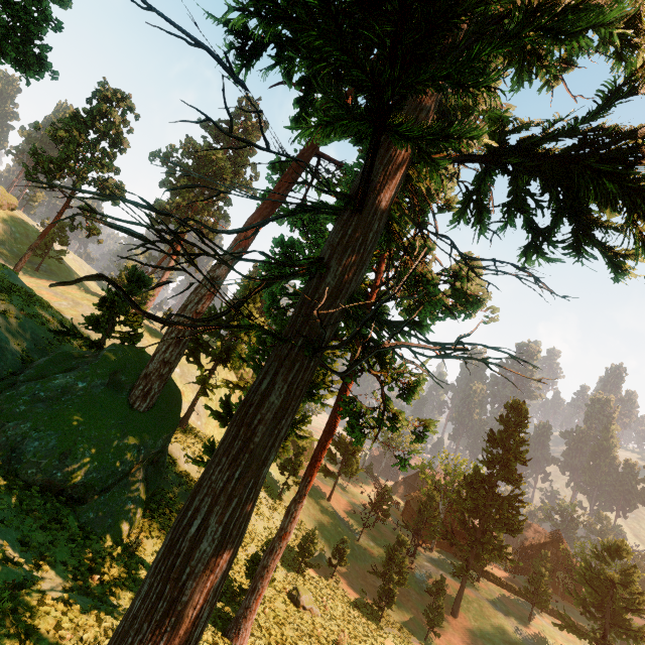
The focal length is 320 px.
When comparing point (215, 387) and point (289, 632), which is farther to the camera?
point (215, 387)

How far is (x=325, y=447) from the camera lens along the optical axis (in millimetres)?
15695

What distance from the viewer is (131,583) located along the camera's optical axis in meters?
13.6

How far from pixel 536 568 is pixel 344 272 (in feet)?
215

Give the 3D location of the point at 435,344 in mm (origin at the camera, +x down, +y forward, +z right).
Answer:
(563, 8383, 2947)

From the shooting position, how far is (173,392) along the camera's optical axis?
21.9 m

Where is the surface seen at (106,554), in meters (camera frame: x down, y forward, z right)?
(10.06, 13.97, -9.36)

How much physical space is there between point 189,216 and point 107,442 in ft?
136

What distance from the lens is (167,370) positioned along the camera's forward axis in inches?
770

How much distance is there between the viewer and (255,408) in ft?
25.6

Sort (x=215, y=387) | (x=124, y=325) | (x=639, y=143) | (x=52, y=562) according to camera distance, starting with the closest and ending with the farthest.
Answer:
(x=639, y=143), (x=52, y=562), (x=124, y=325), (x=215, y=387)

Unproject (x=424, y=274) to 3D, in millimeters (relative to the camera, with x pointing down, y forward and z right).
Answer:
(-1878, 12648, 4012)

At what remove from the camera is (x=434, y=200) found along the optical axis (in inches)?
736

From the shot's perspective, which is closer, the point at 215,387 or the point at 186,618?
the point at 186,618

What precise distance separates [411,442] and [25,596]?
13.1 metres

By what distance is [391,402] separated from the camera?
12656mm

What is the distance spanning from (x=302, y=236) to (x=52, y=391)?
14998 mm

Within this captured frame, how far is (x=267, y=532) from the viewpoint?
1113 inches

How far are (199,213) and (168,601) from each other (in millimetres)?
52930

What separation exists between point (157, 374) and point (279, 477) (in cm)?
2583

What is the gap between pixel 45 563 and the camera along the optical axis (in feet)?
37.7

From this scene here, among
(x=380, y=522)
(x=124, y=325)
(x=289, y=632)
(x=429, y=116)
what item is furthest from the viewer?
(x=380, y=522)

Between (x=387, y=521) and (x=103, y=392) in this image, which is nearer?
(x=103, y=392)
